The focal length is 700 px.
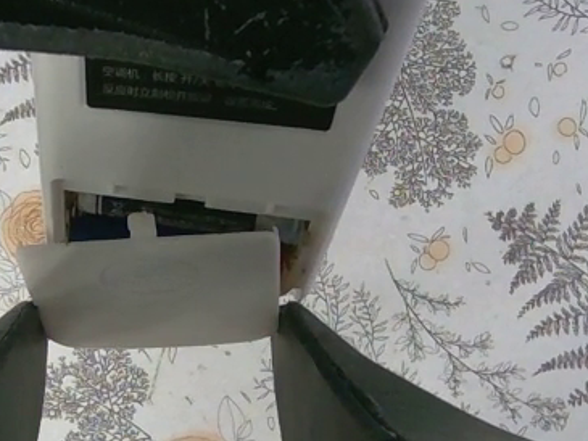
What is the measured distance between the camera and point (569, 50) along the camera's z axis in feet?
1.121

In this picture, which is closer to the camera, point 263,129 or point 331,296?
point 263,129

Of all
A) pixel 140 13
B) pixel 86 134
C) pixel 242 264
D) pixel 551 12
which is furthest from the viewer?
pixel 551 12

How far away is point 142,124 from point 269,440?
27.9cm

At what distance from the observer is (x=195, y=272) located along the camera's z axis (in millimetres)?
129

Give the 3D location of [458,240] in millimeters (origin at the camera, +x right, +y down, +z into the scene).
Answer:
(75, 10, 349)

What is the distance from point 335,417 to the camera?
9.0cm

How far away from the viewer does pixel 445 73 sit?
337mm

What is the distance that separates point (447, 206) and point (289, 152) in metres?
0.247

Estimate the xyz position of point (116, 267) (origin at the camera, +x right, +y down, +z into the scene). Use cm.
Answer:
(-3.3, 0.9, 12.7)

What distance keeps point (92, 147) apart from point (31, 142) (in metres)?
0.235

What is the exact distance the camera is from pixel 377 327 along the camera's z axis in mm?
351

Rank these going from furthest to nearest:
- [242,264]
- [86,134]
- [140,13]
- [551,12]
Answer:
[551,12] → [242,264] → [86,134] → [140,13]

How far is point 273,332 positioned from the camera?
0.462 ft

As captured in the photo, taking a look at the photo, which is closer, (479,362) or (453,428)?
(453,428)

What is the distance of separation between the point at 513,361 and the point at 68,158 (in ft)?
0.980

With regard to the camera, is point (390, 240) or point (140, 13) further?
point (390, 240)

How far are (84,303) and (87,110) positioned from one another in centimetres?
4.5

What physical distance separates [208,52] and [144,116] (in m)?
0.025

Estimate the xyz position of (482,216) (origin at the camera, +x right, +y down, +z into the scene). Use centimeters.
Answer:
(8.6, -0.2, 34.8)

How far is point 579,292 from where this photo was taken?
0.359m

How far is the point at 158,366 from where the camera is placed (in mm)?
343

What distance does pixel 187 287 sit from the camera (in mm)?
131
